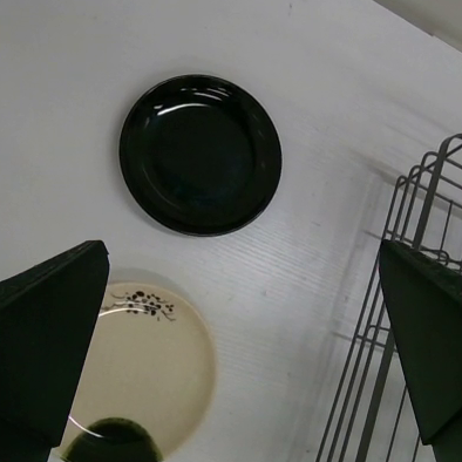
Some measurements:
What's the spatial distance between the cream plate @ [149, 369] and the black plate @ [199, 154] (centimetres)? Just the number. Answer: 19.5
